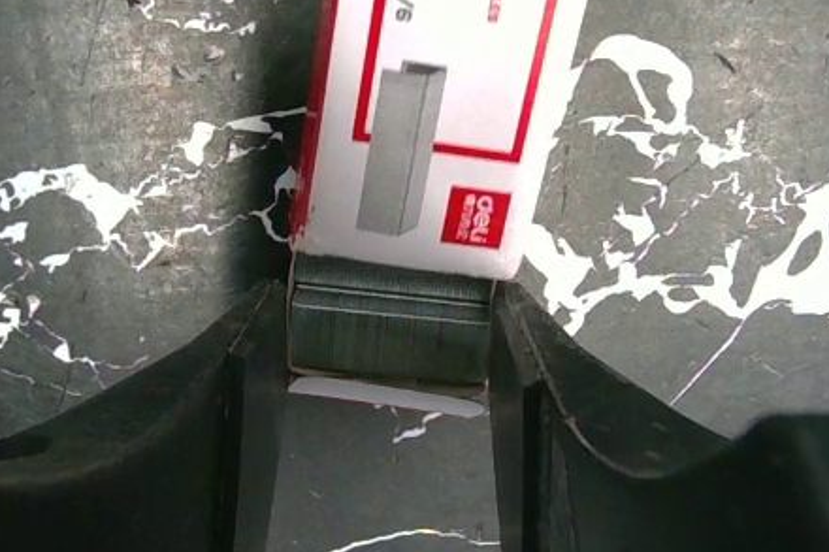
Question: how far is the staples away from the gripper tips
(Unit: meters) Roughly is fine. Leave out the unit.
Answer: 0.01

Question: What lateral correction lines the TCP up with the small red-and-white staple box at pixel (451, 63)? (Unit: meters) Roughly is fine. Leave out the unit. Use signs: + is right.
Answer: +0.01

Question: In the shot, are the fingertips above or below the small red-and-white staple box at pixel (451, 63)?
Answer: below

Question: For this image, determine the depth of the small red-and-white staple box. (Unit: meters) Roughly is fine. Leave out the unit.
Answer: 0.12

